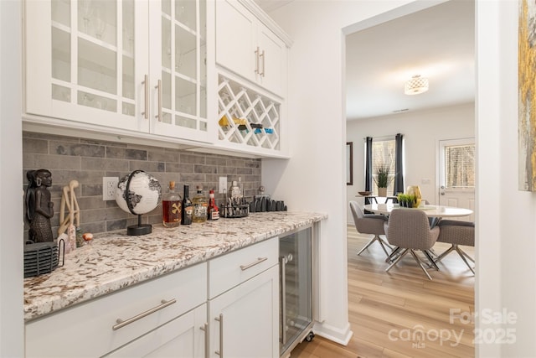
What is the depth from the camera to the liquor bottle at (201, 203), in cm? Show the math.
Opposite edges: (199, 185), (200, 222)
True size across the view ~ 23.9 cm
Size in pixels = sqrt((200 - 199)**2 + (222 - 185)**2) = 37 px
Focal length ~ 240 px
Depth = focal length * true size / size in pixels = 240 * 23.9 / 37 = 155.0 cm
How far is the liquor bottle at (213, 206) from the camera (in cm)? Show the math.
Opposite edges: (213, 189), (213, 220)
True size across the view ~ 21.1 cm
Size in pixels = 220 - 189 = 31 px
Depth = focal length * true size / size in pixels = 240 * 21.1 / 31 = 163.4 cm
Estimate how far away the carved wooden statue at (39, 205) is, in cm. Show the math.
Opposite edges: (39, 169), (39, 242)
True size across the view ~ 26.3 cm
Size in pixels = 242 - 169 = 73 px
Depth = focal length * true size / size in pixels = 240 * 26.3 / 73 = 86.5 cm
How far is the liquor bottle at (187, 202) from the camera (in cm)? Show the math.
Opposite edges: (187, 184), (186, 224)
True size across the view ~ 24.1 cm
Size in pixels = sqrt((187 - 186)**2 + (224 - 184)**2) = 40 px
Depth = focal length * true size / size in pixels = 240 * 24.1 / 40 = 144.6 cm
